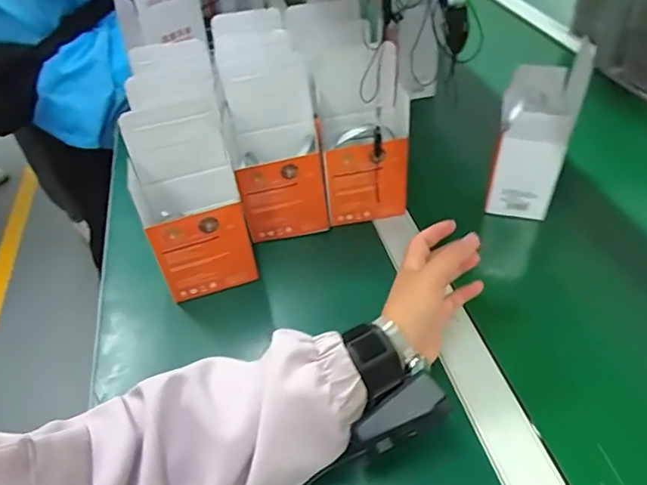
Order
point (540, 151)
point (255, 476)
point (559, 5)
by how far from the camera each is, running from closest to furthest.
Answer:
1. point (255, 476)
2. point (540, 151)
3. point (559, 5)

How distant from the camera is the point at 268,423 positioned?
0.34 meters

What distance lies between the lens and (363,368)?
37.5 cm

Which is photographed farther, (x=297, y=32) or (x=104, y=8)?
(x=104, y=8)

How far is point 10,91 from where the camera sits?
780 mm

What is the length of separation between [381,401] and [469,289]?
153 mm

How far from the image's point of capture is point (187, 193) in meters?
0.50

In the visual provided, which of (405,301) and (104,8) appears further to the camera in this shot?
(104,8)

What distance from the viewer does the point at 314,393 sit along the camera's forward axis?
353 mm

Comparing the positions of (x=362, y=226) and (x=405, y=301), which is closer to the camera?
(x=405, y=301)

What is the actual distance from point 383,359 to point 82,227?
1638 millimetres

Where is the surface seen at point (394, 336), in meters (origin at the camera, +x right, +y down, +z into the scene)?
(0.056, 0.074, 0.402)

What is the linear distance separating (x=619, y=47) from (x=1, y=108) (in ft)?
3.08

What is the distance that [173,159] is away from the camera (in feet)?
1.55

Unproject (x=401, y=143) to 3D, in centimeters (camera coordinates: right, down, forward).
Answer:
(7.8, -9.9, 51.3)

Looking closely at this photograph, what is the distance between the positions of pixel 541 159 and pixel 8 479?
50.0 centimetres

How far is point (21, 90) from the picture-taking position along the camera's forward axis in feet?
2.55

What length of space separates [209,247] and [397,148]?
0.21 meters

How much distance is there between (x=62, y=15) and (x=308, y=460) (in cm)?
73.0

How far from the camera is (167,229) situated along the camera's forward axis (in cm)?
45.0

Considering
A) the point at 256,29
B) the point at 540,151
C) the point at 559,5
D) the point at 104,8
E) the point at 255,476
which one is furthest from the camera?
the point at 559,5

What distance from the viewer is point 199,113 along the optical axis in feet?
1.50

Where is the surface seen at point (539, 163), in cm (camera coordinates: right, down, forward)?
(21.9, -8.0, 52.1)
